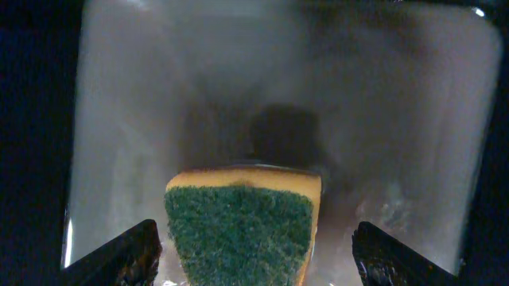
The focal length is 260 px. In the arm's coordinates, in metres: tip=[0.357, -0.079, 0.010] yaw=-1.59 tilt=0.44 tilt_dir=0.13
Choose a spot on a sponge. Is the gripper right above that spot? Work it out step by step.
Sponge: pixel (242, 209)
Where the gripper would land: (254, 234)
Error right in the image ≈ -0.003 m
Error up in the image ≈ 0.012 m
Image right, in the arm's axes = (cos(yaw), sin(yaw)) = (cos(-1.59), sin(-1.59)) = (-0.019, -1.000)
Image up, in the arm's axes = (-sin(yaw), cos(yaw)) = (1.000, -0.019)
Move = error right × image right + error up × image up = -0.003 × (-0.019, -1.000) + 0.012 × (1.000, -0.019) = (0.012, 0.003) m
Goal = tip + move = (0.357, -0.079) + (0.012, 0.003) = (0.369, -0.076) m
Distance to move = √(0.012² + 0.003²) = 0.012 m
Lined up (within 0.02 m)? 0.012 < 0.02, so yes
